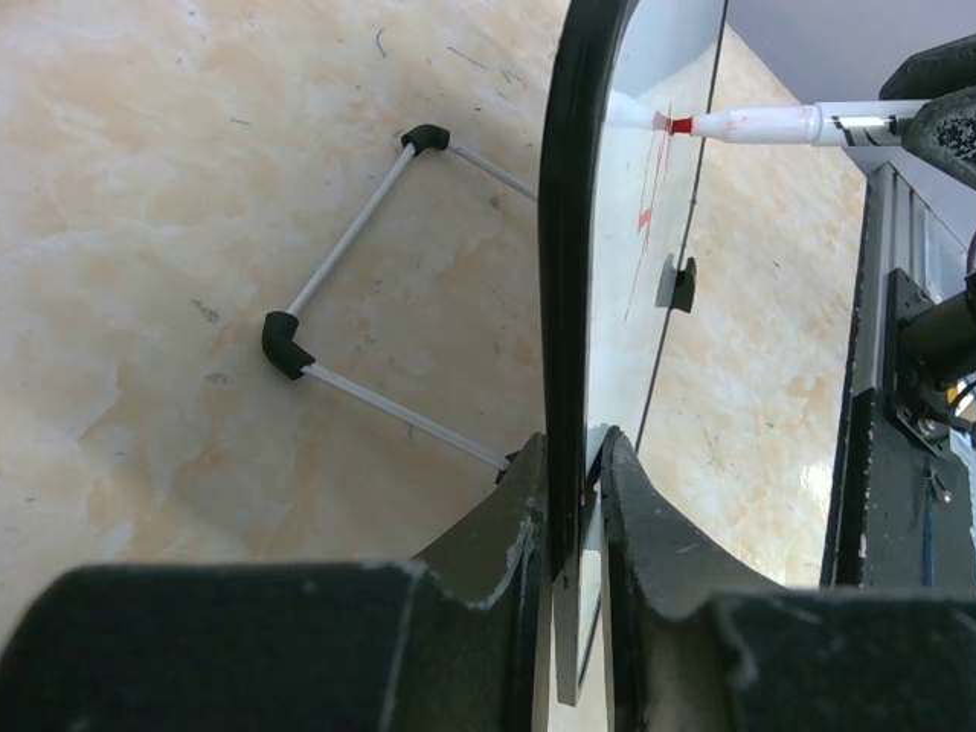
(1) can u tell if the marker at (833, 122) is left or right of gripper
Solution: right
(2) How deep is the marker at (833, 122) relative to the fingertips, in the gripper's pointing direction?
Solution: 57 millimeters
